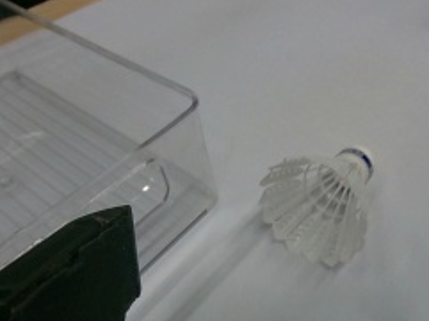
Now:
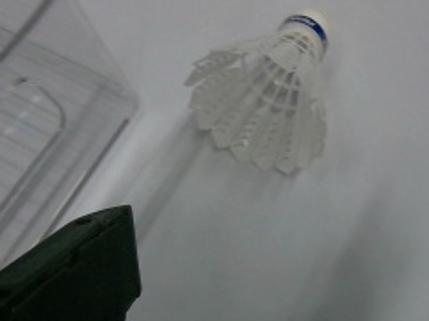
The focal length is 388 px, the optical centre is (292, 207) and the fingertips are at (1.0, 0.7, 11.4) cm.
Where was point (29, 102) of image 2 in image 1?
[150, 176]
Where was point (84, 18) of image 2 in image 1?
[201, 128]
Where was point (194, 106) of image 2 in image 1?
[262, 203]
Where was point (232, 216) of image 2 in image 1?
[278, 297]
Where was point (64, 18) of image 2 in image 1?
[186, 130]
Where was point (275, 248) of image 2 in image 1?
out of view
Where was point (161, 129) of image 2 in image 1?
[230, 221]
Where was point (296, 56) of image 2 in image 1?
[348, 171]
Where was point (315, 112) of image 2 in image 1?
[359, 219]
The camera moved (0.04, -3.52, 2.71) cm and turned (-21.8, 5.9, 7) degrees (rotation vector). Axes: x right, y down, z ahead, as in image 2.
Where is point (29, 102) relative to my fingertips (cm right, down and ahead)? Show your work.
In image 1: (150, 176)
Lens distortion: small
Corrected for the turn = (150, 176) rotated by (21.8, -5.9, -7) degrees = (71, 34)
Parallax in y = 34 - 102 = -68 px
Pixels from centre = 34 - 207 = -173 px
Depth = (focal length · move down - pixels from centre · move ahead) / parallax = (388 · (-3.52) - (-173) · 2.71) / (-68) = (-1365.76 - (-468.83)) / (-68) = -896.93 / (-68) = 13.2 cm
Right of the camera = (x - centre x) · depth / focal length = (29 - 292) · 13.2 / 388 = -8.9 cm
Down from the camera = (y - centre y) · depth / focal length = (102 - 207) · 13.2 / 388 = -3.6 cm
Offset = (right, down, depth) - fingertips = (-8.9, -3.6, 13.2) - (1.0, 0.7, 11.4) = (-9.9, -4.3, 1.8) cm
Would closing now pinch that exact spot? no
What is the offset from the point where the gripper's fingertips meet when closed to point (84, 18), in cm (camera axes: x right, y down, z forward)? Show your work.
In image 1: (201, 128)
Lens distortion: small
Corrected for the turn = (201, 128) rotated by (21.8, -5.9, -7) degrees = (117, -36)
Parallax in y = -36 - 18 = -54 px
Pixels from centre = -36 - 207 = -243 px
Depth = (focal length · move down - pixels from centre · move ahead) / parallax = (388 · (-3.52) - (-243) · 2.71) / (-54) = (-1365.76 - (-658.53)) / (-54) = -707.23 / (-54) = 13.1 cm
Right of the camera = (x - centre x) · depth / focal length = (84 - 292) · 13.1 / 388 = -7.0 cm
Down from the camera = (y - centre y) · depth / focal length = (18 - 207) · 13.1 / 388 = -6.4 cm
Offset = (right, down, depth) - fingertips = (-7.0, -6.4, 13.1) - (1.0, 0.7, 11.4) = (-8.0, -7.1, 1.7) cm
Would closing now pinch that exact spot? no
